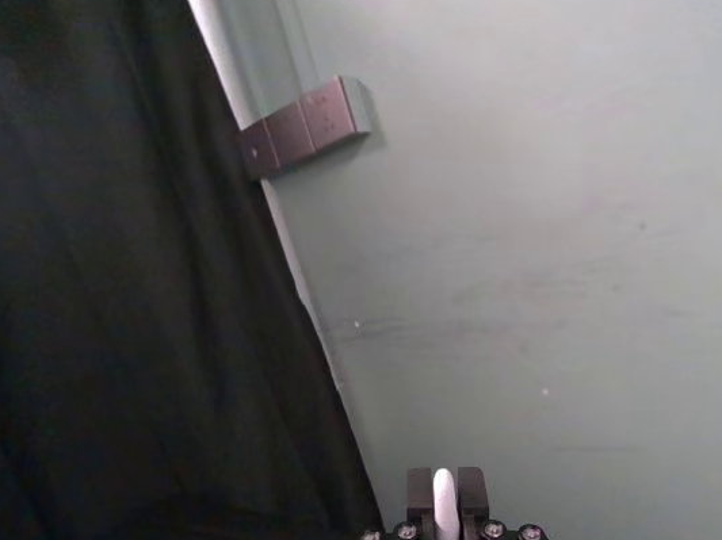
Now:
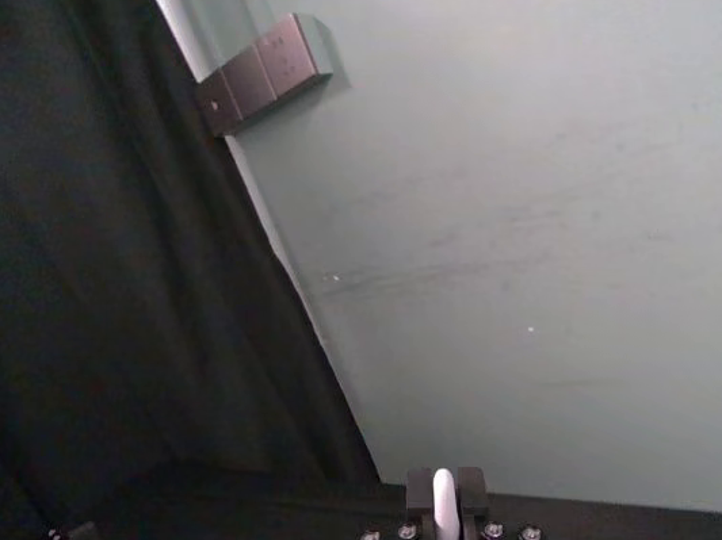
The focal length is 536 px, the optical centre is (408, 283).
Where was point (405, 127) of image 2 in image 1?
[437, 188]
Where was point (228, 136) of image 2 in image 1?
[264, 180]
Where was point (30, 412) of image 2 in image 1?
[51, 436]
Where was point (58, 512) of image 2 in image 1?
[67, 538]
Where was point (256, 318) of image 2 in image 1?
[276, 358]
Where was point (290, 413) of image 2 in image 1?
[300, 454]
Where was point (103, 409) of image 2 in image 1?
[120, 438]
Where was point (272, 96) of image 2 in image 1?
[311, 149]
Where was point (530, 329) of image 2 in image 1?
[545, 391]
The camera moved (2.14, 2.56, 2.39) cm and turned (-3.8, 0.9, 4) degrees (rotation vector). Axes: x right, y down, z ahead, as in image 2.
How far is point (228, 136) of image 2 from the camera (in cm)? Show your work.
Same point in image 1: (264, 180)
Lens distortion: small
Without the rotation = (264, 180) rotated by (3.8, -0.9, -4) degrees = (245, 153)
Disparity in x = 245 − 228 = 17 px
Pixels from centre = 245 − 408 = -163 px
Depth = (focal length × move right − pixels from centre × move ahead) / disparity = (536 × 2.14 − (-163) × 2.39) / 17 = (1147.04 − (-389.57)) / 17 = 1536.61 / 17 = 90.4 cm
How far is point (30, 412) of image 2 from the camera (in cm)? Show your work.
Same point in image 1: (51, 436)
Lens distortion: small
Without the rotation = (51, 436) rotated by (3.8, -0.9, -4) degrees = (56, 424)
Disparity in x = 56 − 30 = 26 px
Pixels from centre = 56 − 408 = -352 px
Depth = (focal length × move right − pixels from centre × move ahead) / disparity = (536 × 2.14 − (-352) × 2.39) / 26 = (1147.04 − (-841.28)) / 26 = 1988.32 / 26 = 76.5 cm
